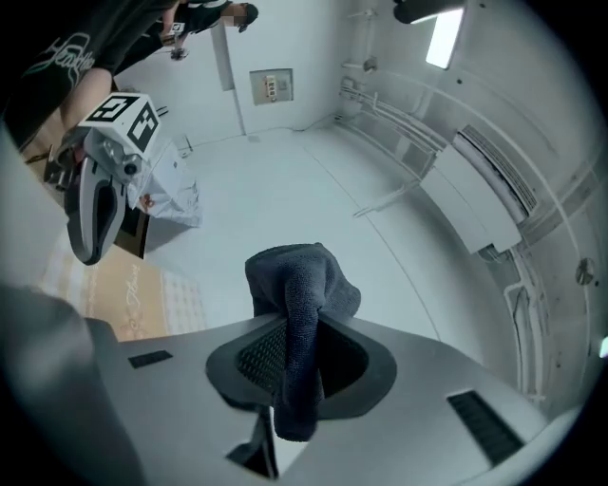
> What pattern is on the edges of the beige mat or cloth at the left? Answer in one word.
Checked
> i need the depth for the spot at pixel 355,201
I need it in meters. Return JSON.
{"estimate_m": 1.29}
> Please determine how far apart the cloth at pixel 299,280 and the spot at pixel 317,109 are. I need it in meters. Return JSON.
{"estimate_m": 2.76}
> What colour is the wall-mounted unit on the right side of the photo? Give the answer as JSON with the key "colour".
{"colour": "white"}
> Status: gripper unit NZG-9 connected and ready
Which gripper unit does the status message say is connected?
The connected gripper unit is NZG-9.
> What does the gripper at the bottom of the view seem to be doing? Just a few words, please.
Holding up a cloth
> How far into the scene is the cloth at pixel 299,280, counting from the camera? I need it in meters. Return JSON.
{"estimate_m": 0.10}
